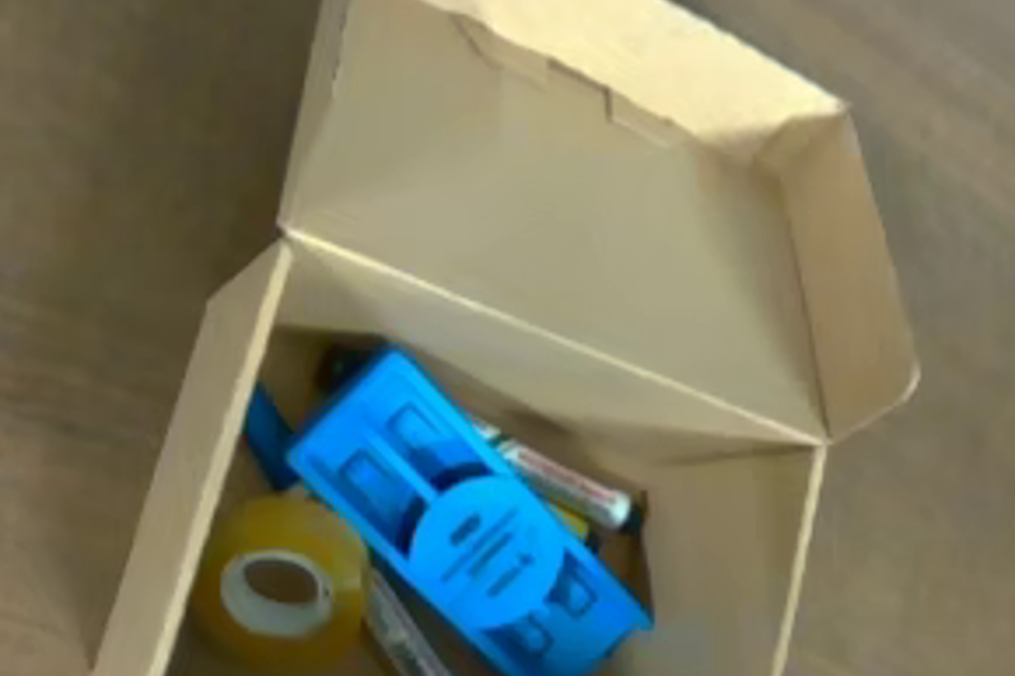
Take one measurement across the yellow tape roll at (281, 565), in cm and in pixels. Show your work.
Physical span ≈ 5.9 cm
Edge pixels: (261, 667), (307, 498)
Span in the image = √((307 − 261)² + (667 − 498)²) = 175 px
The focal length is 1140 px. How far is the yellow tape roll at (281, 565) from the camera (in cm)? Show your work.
Distance from the camera = focal length × physical span / span in the image = 1140 × 5.9 / 175 = 38.4 cm
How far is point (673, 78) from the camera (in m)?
0.416
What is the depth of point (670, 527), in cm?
43.8
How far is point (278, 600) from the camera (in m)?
0.376
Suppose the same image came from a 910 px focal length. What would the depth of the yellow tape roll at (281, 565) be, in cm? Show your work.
Distance from the camera = focal length × physical span / span in the image = 910 × 5.9 / 175 = 30.7 cm
